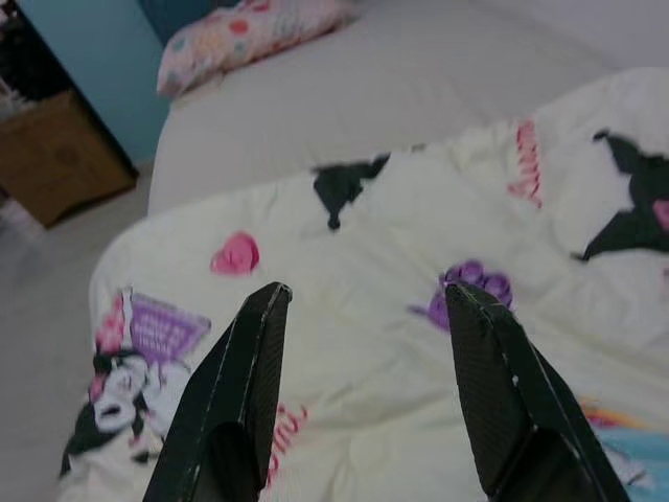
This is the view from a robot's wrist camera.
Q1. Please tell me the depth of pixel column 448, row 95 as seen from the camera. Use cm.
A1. Around 81.1 cm.

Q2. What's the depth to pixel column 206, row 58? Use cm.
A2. Around 120.5 cm.

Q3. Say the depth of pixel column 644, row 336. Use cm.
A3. Around 38.5 cm.

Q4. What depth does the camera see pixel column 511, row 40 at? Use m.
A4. Around 0.916 m.

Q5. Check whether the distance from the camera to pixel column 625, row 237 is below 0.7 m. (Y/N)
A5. Y.

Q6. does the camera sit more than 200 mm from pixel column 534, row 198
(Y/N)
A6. Y.

